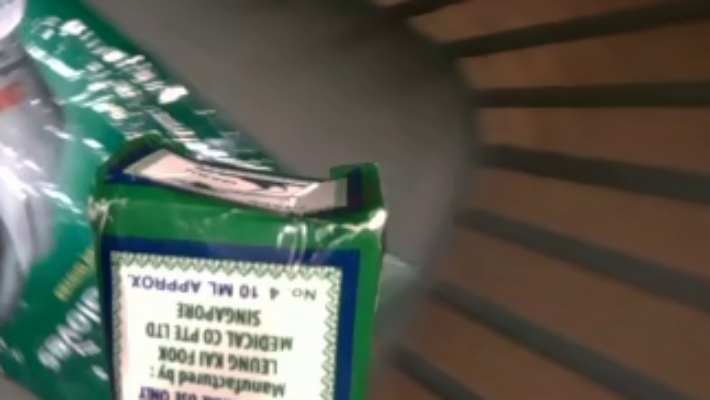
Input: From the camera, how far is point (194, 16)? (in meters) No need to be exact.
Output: 0.27 m
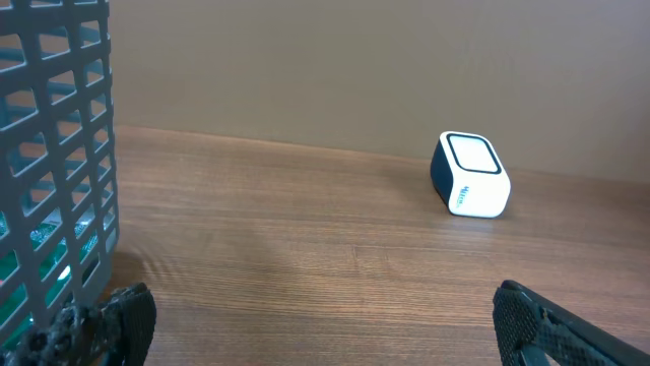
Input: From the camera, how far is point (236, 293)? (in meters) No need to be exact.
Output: 0.31 m
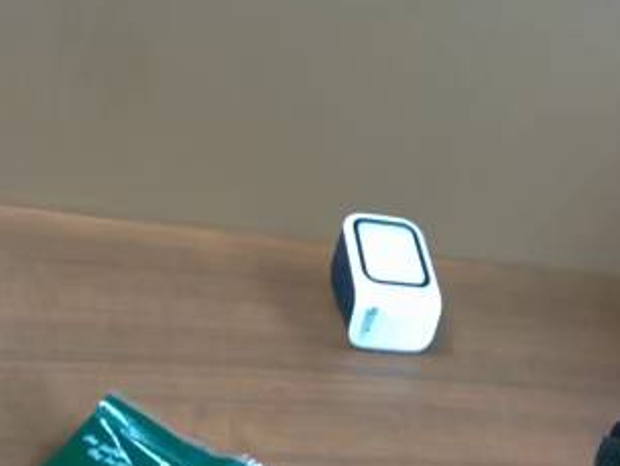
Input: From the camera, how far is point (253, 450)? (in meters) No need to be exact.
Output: 0.50 m
